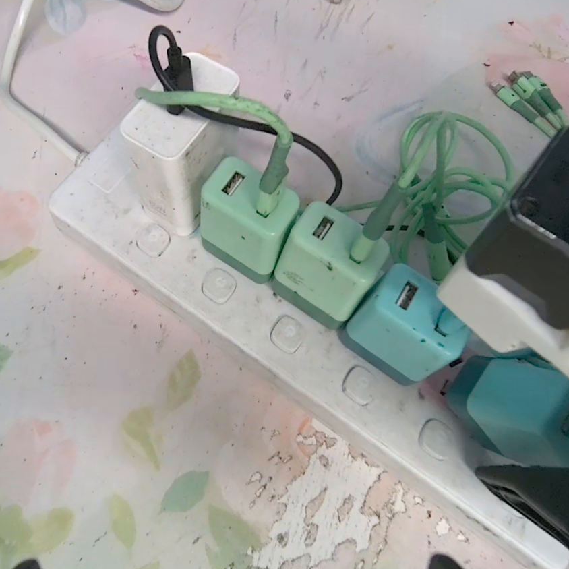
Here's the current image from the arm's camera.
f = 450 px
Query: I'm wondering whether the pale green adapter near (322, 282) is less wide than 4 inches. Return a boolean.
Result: true
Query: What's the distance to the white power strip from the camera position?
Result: 8.7 inches.
